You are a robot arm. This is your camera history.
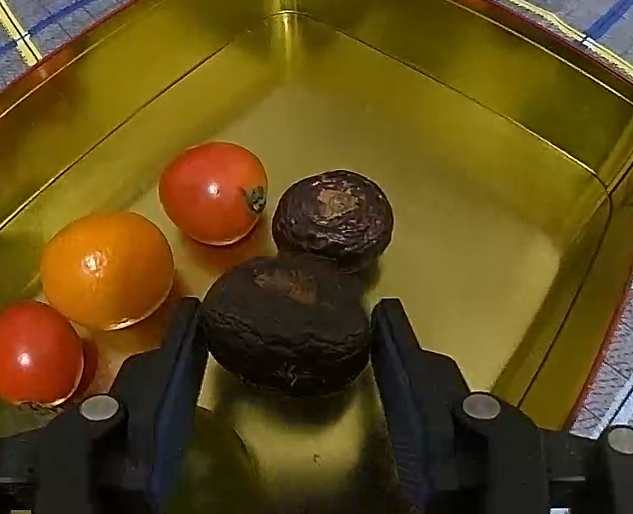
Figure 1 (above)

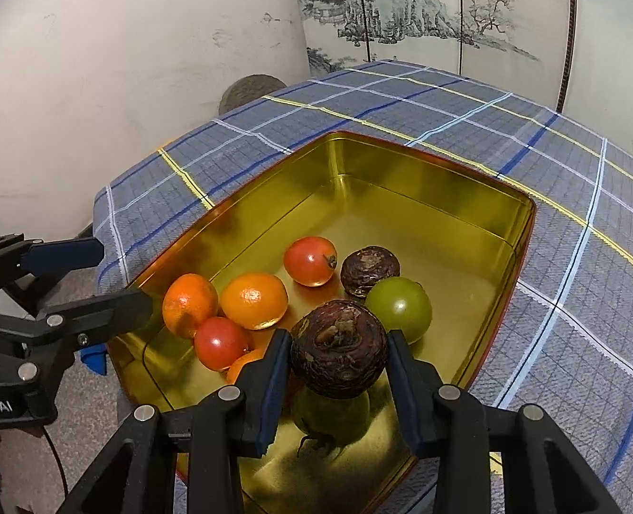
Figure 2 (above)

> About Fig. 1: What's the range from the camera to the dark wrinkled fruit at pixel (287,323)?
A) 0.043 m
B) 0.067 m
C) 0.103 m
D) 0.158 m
C
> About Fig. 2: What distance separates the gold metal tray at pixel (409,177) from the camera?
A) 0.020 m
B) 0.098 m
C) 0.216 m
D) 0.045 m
C
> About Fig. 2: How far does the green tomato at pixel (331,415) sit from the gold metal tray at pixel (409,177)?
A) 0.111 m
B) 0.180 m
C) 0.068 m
B
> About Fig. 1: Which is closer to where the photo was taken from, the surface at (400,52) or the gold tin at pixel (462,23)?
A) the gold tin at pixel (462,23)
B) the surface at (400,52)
A
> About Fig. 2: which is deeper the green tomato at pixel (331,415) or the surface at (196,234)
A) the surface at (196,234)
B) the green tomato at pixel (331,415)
A
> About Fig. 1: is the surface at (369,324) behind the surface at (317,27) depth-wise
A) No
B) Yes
A
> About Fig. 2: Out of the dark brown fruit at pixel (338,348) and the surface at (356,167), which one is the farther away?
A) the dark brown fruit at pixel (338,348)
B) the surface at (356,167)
B
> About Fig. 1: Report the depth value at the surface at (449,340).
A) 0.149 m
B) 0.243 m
A
